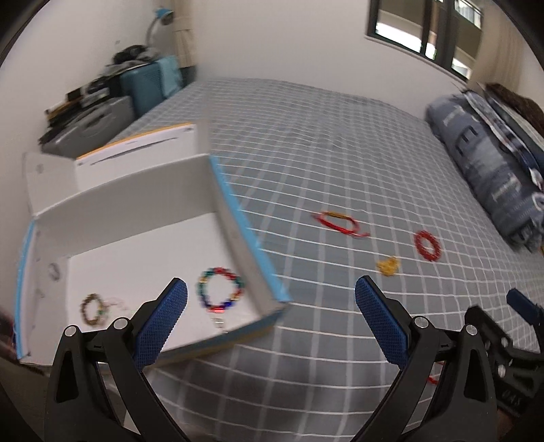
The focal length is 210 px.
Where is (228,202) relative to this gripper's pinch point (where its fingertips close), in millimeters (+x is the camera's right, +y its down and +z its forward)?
(-45, -57, 94)

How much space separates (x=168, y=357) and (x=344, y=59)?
50.50 inches

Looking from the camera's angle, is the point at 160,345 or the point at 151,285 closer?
the point at 160,345

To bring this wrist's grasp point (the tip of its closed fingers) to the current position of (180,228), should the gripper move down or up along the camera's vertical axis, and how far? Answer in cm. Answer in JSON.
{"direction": "up", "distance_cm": 2.6}

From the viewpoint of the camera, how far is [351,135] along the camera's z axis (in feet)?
2.259

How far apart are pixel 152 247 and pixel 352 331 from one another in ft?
1.078

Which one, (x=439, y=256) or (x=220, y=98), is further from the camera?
(x=220, y=98)

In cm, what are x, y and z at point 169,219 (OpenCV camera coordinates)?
(-17.1, -0.7, 32.7)

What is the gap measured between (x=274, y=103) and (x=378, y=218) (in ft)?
2.291

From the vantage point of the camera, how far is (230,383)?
0.620 feet

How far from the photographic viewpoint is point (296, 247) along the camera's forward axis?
32.9cm

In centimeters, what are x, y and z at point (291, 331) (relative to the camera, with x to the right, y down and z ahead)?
(2.7, 14.0, 24.4)

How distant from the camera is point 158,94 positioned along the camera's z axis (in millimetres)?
810

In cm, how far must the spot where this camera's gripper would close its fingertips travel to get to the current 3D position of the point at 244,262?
12.1

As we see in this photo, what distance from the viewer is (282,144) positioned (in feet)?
1.912

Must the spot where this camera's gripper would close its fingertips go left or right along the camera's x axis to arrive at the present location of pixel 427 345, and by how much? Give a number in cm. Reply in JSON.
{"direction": "right", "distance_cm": 5.6}

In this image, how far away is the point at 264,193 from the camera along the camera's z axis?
0.415 meters

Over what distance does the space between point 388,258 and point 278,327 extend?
221mm

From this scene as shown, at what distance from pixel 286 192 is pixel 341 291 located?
8.92 inches

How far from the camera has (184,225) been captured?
0.338 metres

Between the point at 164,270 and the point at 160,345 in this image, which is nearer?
the point at 160,345

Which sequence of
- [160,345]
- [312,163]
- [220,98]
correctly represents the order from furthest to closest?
[220,98], [312,163], [160,345]

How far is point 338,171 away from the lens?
510 mm

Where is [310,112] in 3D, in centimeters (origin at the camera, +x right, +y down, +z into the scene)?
(17.3, -47.7, 79.5)

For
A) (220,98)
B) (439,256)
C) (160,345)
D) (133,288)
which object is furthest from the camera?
(220,98)

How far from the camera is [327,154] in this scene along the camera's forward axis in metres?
0.567

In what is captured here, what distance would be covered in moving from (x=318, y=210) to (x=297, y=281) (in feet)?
0.518
